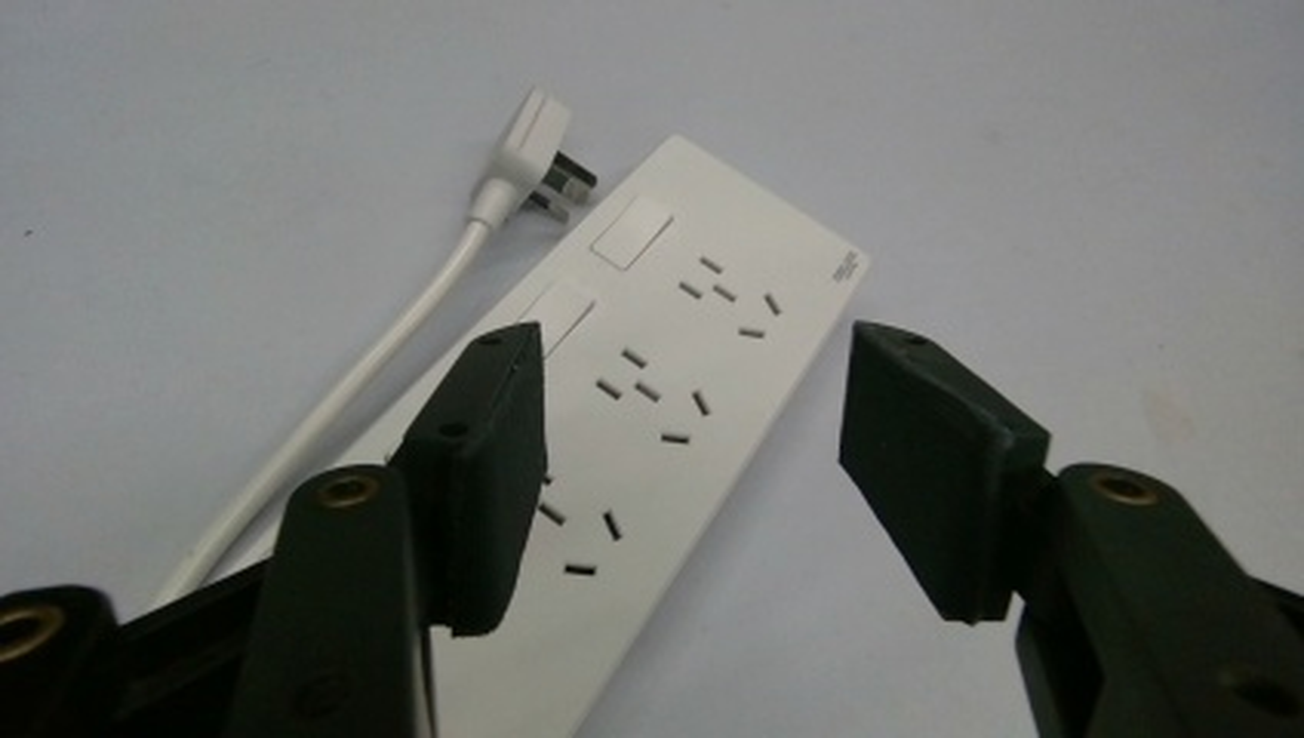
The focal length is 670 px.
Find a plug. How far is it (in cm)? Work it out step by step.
Location: (536, 176)
Endpoints: (497, 151), (588, 196)
Apparent size = √((588 - 497)² + (196 - 151)²) = 102 px
Real size ≈ 3.5 cm
Distance = focal length · real size / apparent size = 670 · 3.5 / 102 = 23.0 cm
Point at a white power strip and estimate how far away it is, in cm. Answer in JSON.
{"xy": [687, 296], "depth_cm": 20.5}
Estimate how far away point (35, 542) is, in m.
0.169
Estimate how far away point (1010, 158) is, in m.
0.298
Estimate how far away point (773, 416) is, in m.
0.192
